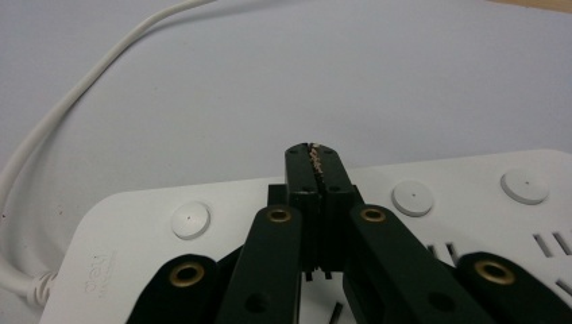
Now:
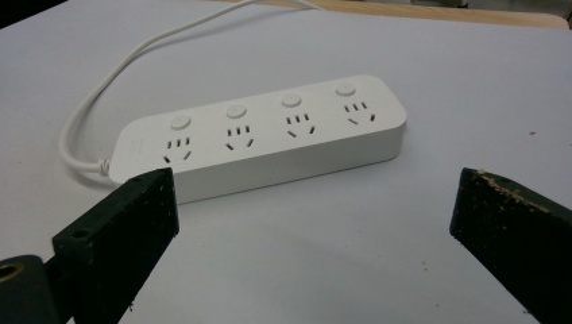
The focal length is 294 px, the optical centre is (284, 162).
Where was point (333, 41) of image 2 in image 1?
[441, 45]
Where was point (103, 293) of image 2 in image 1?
on the gripper
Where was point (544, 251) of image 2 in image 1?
on the gripper
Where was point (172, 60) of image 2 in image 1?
[191, 50]
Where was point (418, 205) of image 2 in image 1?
out of view
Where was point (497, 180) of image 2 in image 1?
on the gripper
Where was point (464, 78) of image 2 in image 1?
out of view
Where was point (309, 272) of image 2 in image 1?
out of view
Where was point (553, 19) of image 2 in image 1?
out of view
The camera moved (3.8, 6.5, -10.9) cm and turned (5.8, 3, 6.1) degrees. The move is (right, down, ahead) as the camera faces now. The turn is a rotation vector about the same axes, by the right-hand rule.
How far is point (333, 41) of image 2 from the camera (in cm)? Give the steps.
Match in image 1: (441, 45)
Lens distortion: small
Corrected for the turn = (441, 45) rotated by (-5.8, -3, -6.1) degrees = (406, 67)
Shift in x = 406 - 333 = 73 px
Pixels from centre = 406 - 284 = 122 px
Depth = (focal length * move right - pixels from centre * move ahead) / shift = (294 * 3.8 - 122 * (-10.9)) / 73 = (1117.2 - (-1329.8)) / 73 = 2447 / 73 = 33.5 cm
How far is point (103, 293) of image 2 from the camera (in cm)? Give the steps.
Match in image 1: it moves with the camera, so can't triangulate
Depth: about 6.1 cm
